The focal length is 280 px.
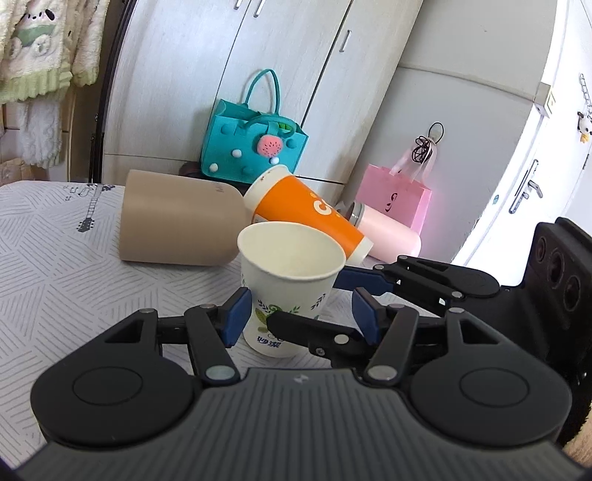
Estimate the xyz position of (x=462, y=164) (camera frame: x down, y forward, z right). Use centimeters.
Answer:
(-22.1, 80.5, 55.5)

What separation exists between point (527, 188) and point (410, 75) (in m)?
0.69

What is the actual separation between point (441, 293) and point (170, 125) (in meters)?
0.90

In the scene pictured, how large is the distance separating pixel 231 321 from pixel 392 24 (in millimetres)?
1273

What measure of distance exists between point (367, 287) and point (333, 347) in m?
0.07

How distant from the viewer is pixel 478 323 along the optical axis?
79 millimetres

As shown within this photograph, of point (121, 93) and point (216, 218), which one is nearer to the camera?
point (216, 218)

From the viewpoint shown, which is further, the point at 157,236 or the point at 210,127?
the point at 210,127

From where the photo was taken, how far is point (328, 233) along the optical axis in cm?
27.4

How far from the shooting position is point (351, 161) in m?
1.26

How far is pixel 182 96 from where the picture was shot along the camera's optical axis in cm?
75.5

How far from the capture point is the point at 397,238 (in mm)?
362

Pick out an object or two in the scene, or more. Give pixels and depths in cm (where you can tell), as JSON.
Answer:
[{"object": "pink bottle", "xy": [389, 233], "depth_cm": 36.1}, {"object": "orange cup", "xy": [311, 211], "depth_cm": 27.9}, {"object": "tan cup", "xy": [178, 222], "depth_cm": 19.2}, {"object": "patterned worktop", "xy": [56, 259]}, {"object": "white paper cup", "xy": [291, 287], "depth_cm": 14.1}]

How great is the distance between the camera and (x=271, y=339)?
0.17 meters

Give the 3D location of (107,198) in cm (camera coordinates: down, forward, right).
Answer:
(-3.4, 25.5, -21.7)

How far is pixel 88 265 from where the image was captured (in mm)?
179

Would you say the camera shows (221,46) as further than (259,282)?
Yes

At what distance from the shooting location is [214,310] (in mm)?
104
